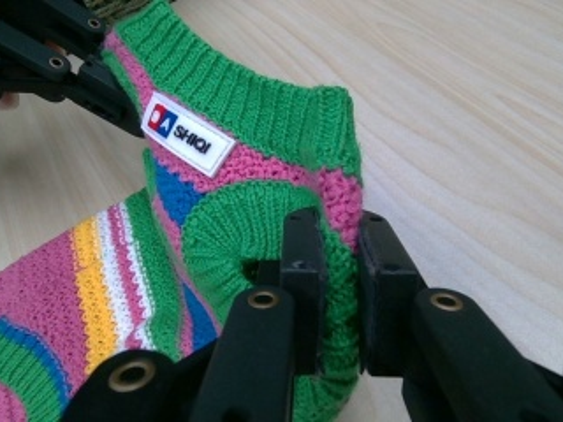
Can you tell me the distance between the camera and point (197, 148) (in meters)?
0.145

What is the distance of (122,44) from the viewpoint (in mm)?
164

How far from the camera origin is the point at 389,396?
149 millimetres

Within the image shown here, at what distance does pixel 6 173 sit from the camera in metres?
0.255

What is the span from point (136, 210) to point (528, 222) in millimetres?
195

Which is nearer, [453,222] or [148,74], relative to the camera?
[148,74]

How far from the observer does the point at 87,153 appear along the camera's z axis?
9.81 inches

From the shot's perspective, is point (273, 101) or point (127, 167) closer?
point (273, 101)

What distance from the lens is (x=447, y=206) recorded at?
18.4 cm

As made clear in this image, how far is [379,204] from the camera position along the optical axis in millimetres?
192

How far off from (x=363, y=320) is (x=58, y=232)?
0.660ft

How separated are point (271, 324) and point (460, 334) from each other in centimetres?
3.0

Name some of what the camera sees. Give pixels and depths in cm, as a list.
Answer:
- sweater (212, 220): 13.7 cm

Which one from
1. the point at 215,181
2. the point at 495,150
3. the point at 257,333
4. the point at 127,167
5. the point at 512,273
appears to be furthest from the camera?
the point at 127,167

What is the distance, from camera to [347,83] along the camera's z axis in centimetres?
23.9

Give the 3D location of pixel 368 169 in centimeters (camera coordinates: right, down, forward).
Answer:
(4.7, -2.2, 20.3)

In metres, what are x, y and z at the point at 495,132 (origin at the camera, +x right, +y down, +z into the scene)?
(0.115, -0.042, 0.200)

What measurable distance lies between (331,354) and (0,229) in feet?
0.755
